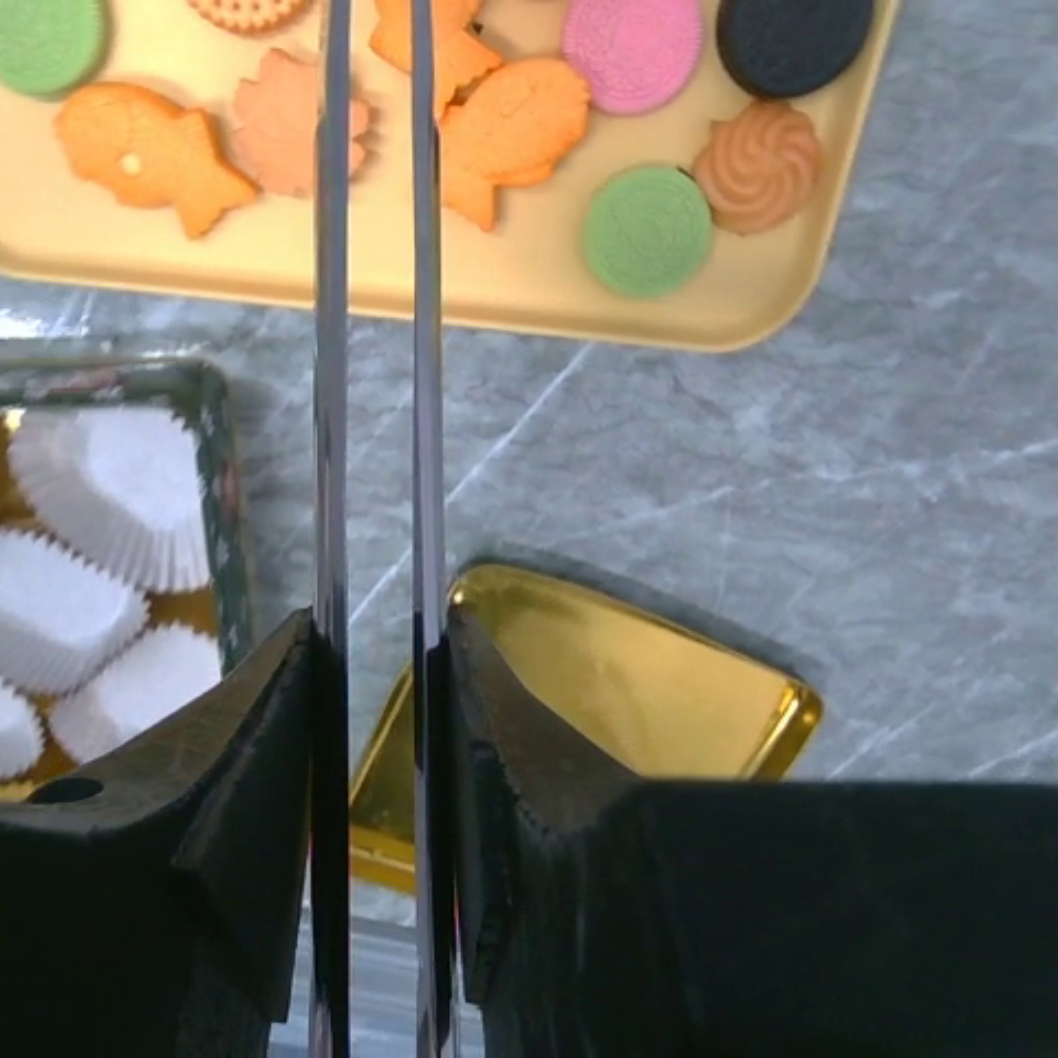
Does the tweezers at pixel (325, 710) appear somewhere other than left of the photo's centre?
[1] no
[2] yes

1

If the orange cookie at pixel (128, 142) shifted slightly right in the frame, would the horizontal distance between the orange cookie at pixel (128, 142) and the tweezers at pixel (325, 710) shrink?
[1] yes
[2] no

1

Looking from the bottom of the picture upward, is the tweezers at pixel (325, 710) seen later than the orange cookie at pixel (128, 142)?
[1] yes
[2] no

2

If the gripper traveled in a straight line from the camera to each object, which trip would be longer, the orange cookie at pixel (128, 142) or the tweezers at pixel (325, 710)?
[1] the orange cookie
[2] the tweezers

1

